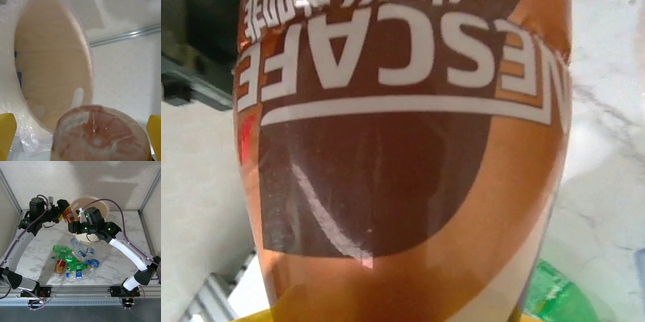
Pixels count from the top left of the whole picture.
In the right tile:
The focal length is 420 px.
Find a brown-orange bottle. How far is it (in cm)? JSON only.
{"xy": [395, 171], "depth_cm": 5.4}
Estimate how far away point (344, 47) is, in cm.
5.6
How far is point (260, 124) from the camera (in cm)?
6.3
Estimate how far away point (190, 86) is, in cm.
11.8
